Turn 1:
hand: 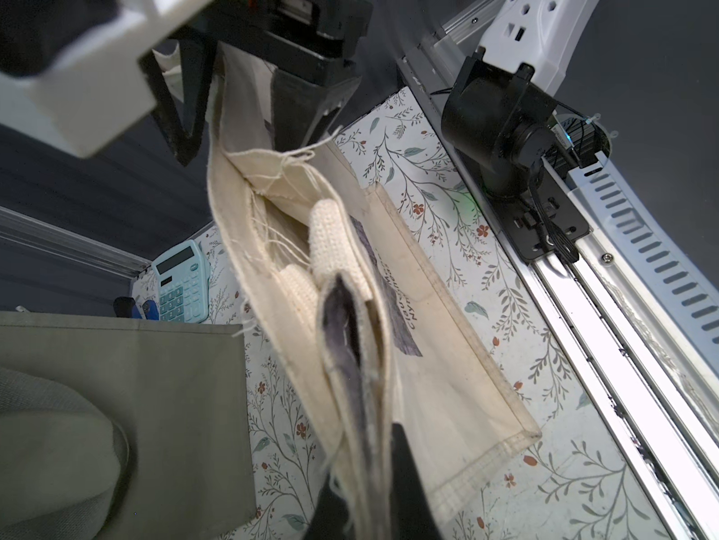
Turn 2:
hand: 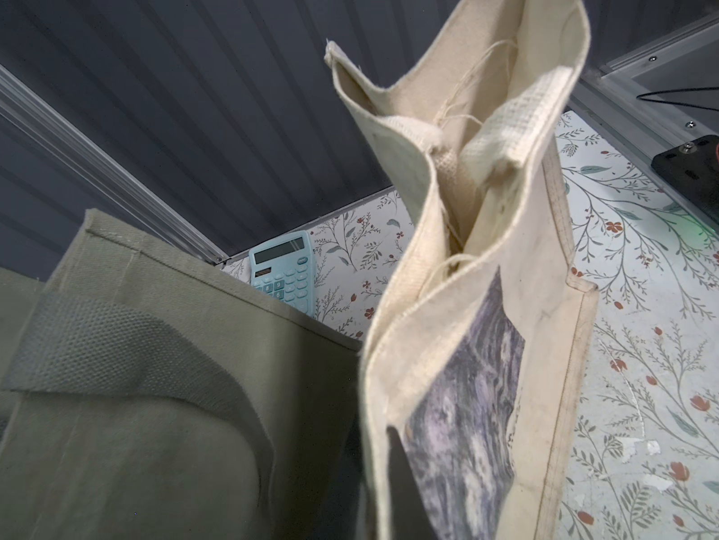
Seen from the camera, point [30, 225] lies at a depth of 393 millimetres.
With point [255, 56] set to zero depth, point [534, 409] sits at -135 millimetres.
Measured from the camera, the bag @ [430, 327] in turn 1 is 343 millimetres away.
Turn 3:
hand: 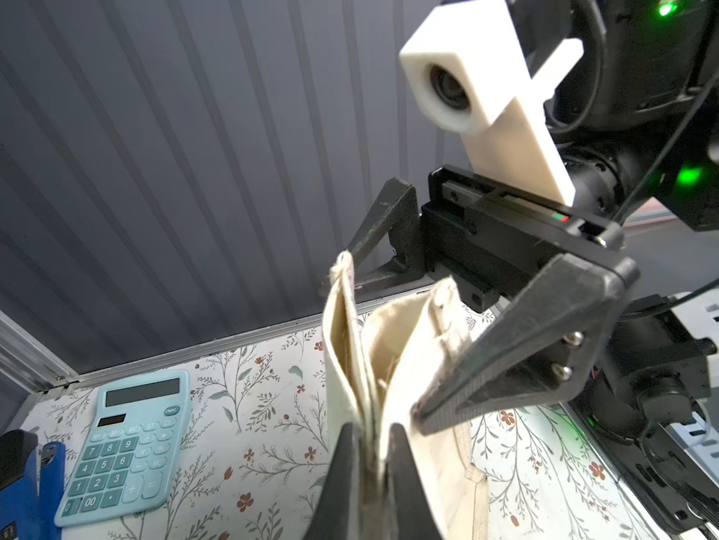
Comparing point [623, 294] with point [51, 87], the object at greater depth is point [51, 87].
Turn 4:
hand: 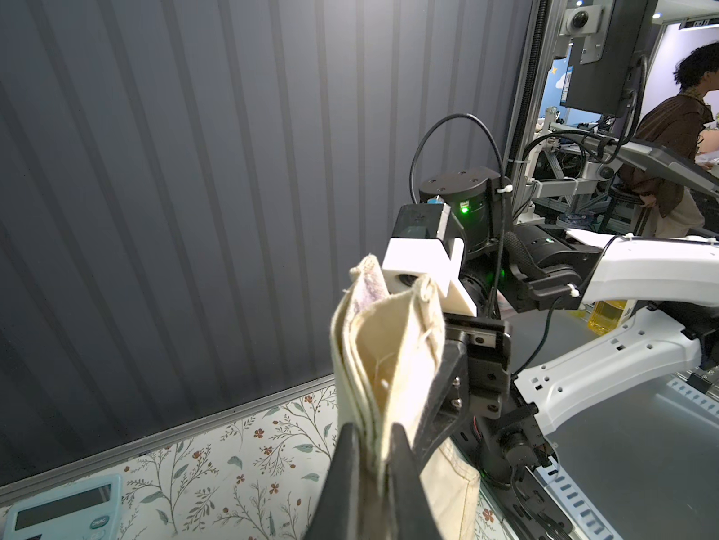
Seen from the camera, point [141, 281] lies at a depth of 446 millimetres.
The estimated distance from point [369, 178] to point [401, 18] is 217 millimetres.
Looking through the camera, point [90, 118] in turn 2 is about 455 millimetres away.
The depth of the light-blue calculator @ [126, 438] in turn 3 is 383 millimetres.
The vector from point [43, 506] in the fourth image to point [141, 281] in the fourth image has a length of 285 millimetres.
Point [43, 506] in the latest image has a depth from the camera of 400 millimetres.
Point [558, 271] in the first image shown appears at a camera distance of 314 millimetres.
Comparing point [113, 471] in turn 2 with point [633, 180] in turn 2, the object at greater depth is point [633, 180] in turn 2.
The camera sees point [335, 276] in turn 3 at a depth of 120 millimetres.
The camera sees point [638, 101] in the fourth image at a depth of 396 millimetres.
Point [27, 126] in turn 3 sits 333 millimetres from the camera.
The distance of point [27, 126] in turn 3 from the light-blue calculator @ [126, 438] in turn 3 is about 347 millimetres.
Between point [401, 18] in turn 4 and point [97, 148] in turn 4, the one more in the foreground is point [97, 148] in turn 4.
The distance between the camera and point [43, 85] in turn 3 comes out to 317 millimetres.
